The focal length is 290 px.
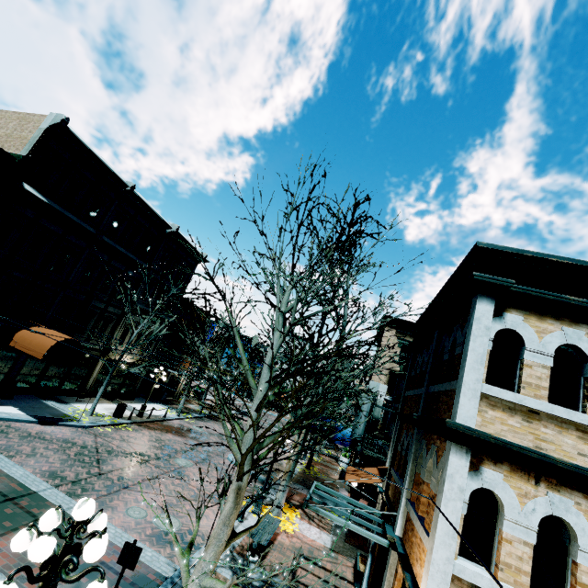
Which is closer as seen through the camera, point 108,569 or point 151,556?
point 108,569

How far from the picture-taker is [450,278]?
293 inches

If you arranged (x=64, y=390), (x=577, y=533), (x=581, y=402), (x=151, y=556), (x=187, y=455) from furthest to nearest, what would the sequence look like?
1. (x=64, y=390)
2. (x=187, y=455)
3. (x=151, y=556)
4. (x=581, y=402)
5. (x=577, y=533)

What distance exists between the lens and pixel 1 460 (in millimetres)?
10664

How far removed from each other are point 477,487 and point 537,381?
83.6 inches

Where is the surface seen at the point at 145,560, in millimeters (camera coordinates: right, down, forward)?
(-4278, 7695, 8477)

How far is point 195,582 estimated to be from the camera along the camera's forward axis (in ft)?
15.3

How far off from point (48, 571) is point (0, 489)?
8994 millimetres

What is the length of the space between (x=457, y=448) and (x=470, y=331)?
211cm

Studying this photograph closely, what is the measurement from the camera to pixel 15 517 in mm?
8328

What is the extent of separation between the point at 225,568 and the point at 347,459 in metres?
21.8

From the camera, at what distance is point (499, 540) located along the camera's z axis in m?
4.67

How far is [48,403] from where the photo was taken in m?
17.4

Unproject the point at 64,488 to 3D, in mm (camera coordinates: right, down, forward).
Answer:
(-8126, 6888, 10422)

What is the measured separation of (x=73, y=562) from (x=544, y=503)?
6.69 metres

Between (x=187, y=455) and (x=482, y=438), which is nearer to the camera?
(x=482, y=438)

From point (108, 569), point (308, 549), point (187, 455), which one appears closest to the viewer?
point (108, 569)

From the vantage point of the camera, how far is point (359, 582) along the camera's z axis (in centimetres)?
1051

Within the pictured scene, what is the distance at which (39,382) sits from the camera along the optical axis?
18.0 meters

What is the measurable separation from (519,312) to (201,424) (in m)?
26.4

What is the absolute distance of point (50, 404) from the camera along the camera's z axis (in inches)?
682

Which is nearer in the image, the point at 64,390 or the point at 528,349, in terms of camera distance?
the point at 528,349

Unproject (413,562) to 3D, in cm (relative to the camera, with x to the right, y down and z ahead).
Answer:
(236, 529, 579)
